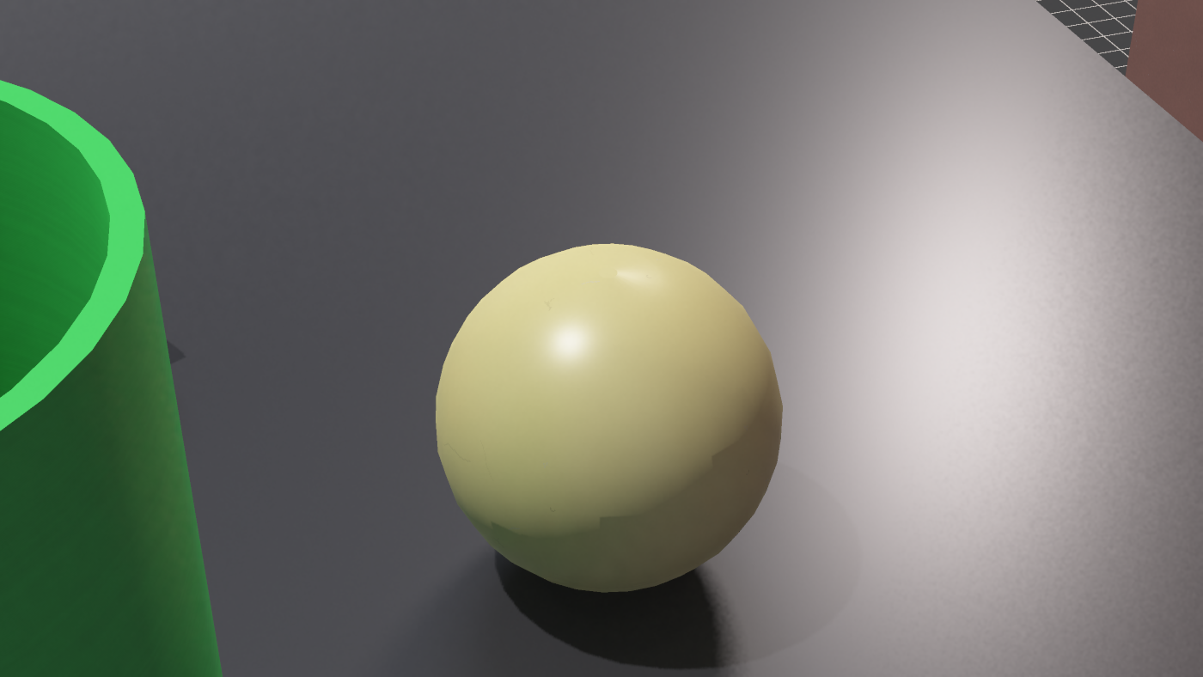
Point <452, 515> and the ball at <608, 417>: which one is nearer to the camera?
the ball at <608, 417>
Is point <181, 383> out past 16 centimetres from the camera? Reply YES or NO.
YES
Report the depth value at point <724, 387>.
24.6 centimetres
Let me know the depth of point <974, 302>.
32.6 centimetres
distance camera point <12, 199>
19.7 centimetres
